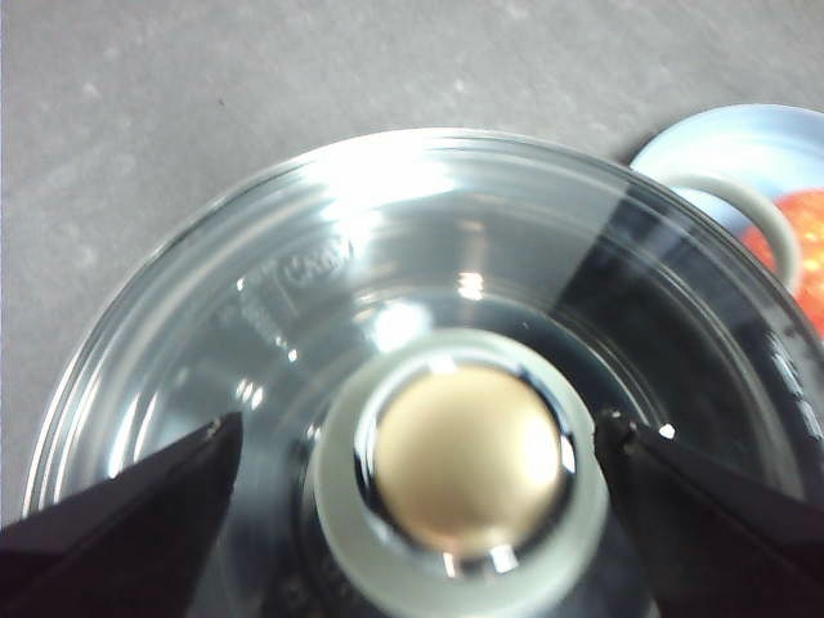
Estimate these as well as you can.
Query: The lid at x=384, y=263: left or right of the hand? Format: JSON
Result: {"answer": "left"}
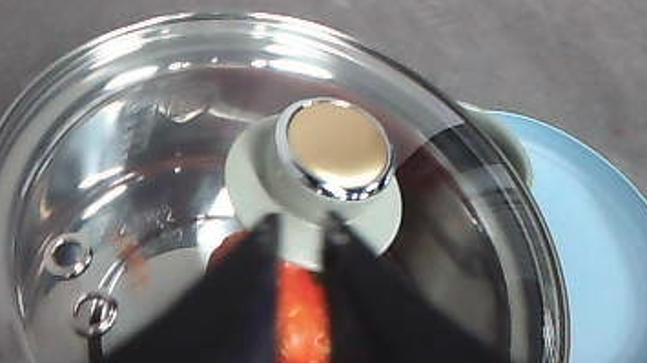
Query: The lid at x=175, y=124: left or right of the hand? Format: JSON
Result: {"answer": "left"}
